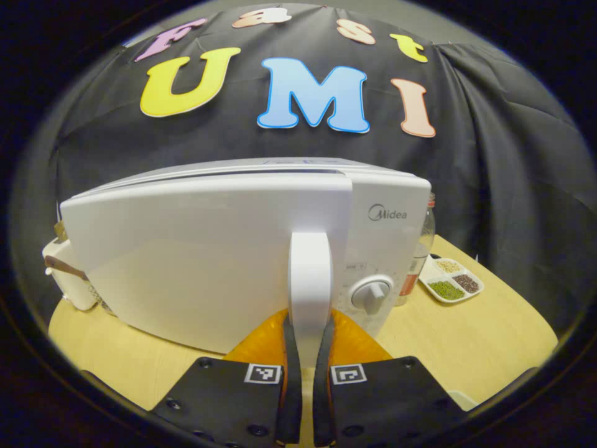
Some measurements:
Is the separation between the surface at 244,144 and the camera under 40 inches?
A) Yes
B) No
A
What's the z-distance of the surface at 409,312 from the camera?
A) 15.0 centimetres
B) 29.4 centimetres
B
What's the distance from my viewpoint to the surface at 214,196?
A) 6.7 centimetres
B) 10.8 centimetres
B
